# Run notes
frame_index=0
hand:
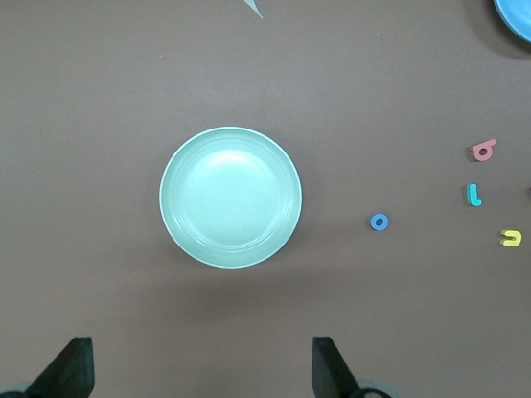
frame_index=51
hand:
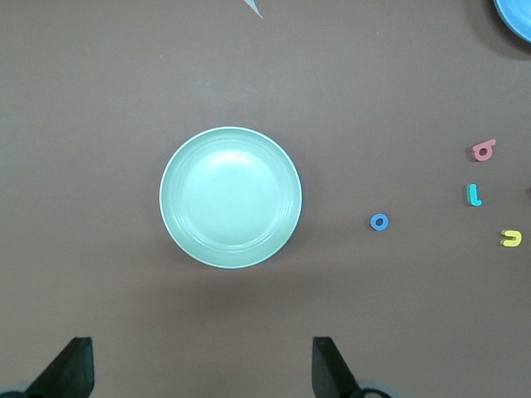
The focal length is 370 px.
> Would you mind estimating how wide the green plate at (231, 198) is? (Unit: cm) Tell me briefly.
The breadth of the green plate at (231, 198) is about 19.8 cm.
